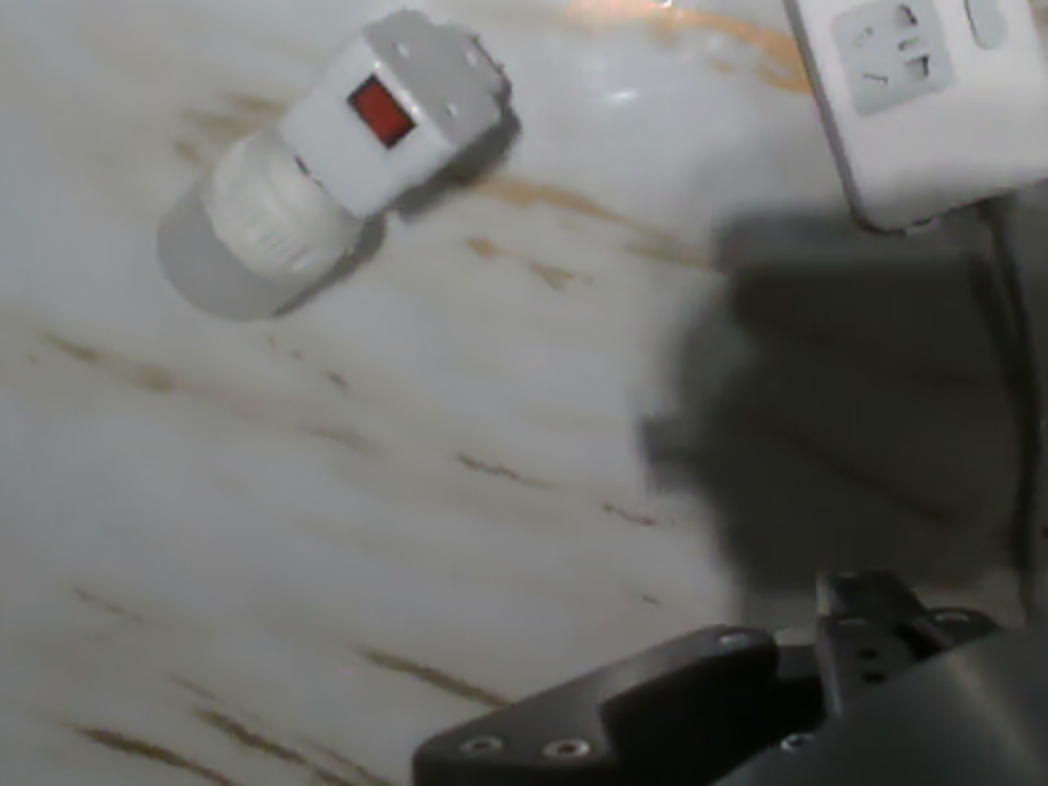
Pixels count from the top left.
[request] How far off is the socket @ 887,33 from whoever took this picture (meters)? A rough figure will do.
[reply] 0.36 m
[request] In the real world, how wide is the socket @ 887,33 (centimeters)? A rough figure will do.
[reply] 3 cm
